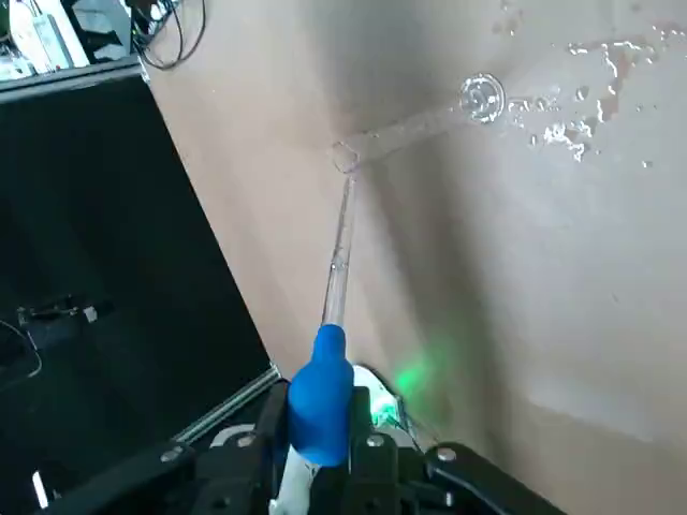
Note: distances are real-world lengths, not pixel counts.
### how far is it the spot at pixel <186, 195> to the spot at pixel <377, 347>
Around 33.6 in.

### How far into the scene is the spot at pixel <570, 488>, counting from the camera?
Around 27.2 in.

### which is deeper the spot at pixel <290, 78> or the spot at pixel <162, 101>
The spot at pixel <162, 101>.

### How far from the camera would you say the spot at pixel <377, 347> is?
Around 37.8 in.

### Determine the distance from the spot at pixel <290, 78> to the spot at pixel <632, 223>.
Around 23.7 in.

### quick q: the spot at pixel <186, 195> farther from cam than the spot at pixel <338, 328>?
Yes.

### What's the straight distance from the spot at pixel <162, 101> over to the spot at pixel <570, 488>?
Around 55.3 in.

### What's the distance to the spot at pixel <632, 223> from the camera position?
Around 17.5 in.

